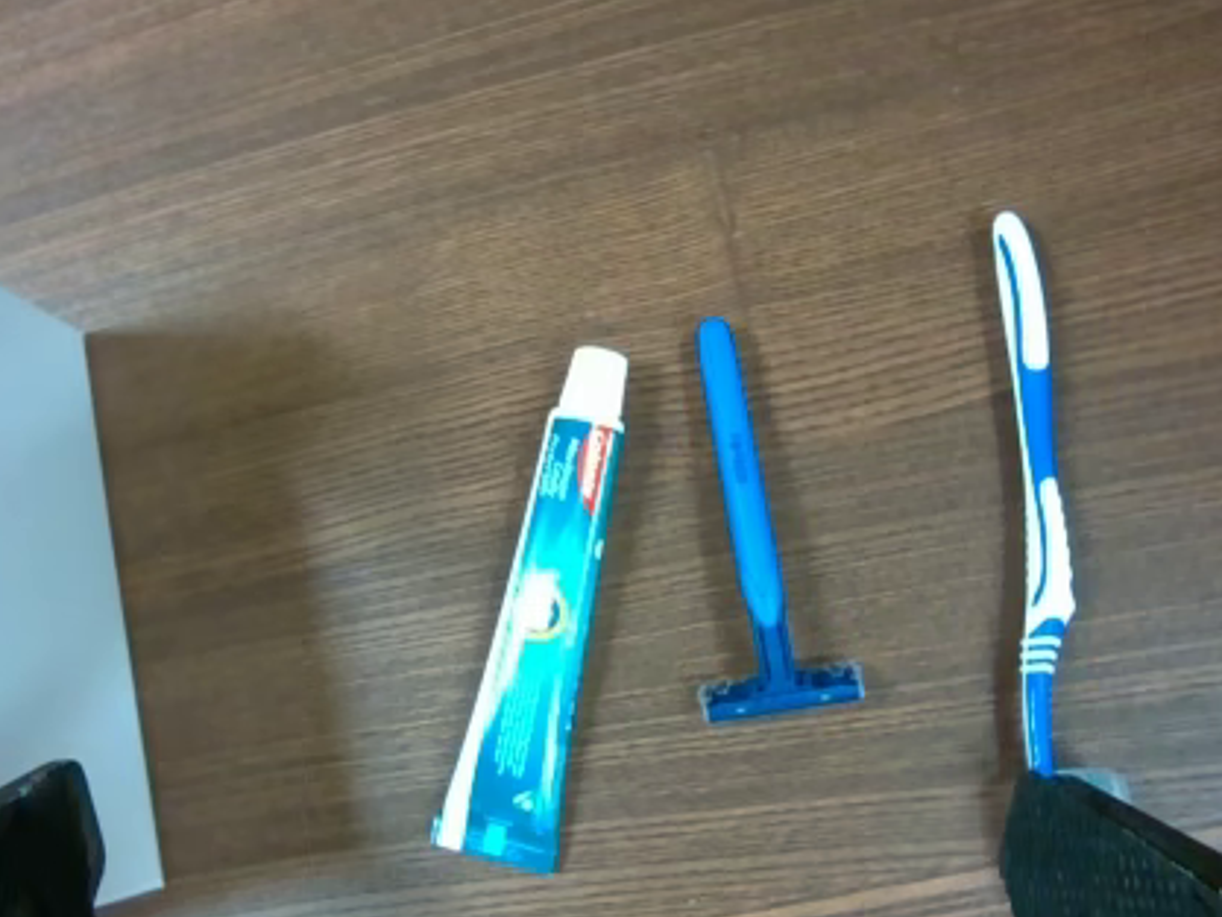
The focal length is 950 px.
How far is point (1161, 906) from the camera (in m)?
0.073
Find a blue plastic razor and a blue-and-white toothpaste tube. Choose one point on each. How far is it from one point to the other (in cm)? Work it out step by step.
Blue plastic razor: pixel (780, 689), depth ≈ 24.7 cm
Blue-and-white toothpaste tube: pixel (502, 810), depth ≈ 25.6 cm
Offset across the image ≈ 8.1 cm
Depth offset = 25.6 − 24.7 = 0.9 cm
Total distance = √(offset across the image² + depth offset²) = √(8.1² + 0.9²) = 8.1 cm
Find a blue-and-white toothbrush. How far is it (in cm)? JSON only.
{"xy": [1024, 291], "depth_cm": 26.4}
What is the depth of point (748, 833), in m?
0.252
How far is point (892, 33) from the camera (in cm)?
30.3
